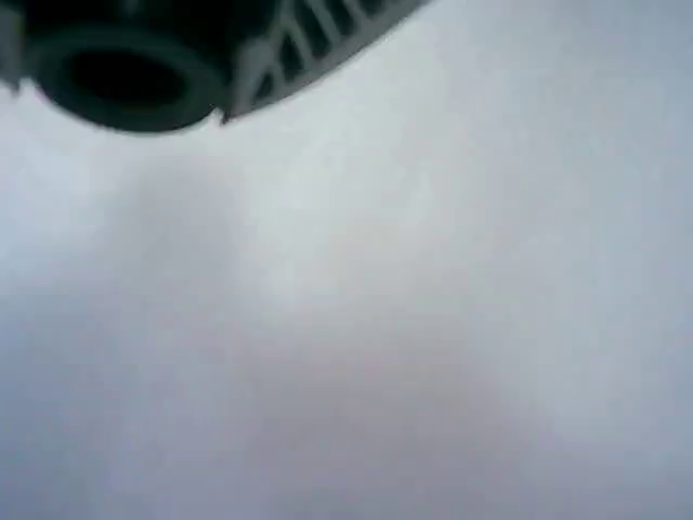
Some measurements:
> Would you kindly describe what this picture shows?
A dark part with a rounded opening and a slatted section beside it juts in at the top left, against a blurry, pale grey background.
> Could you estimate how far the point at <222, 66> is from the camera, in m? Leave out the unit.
0.084
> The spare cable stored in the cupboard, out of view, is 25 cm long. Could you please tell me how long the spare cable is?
25 cm
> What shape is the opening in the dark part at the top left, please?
Round, like an oval.
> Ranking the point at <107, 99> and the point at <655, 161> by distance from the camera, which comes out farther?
point at <655, 161>
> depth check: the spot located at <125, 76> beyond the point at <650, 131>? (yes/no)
no
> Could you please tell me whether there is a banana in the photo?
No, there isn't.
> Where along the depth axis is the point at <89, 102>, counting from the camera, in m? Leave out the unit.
0.094
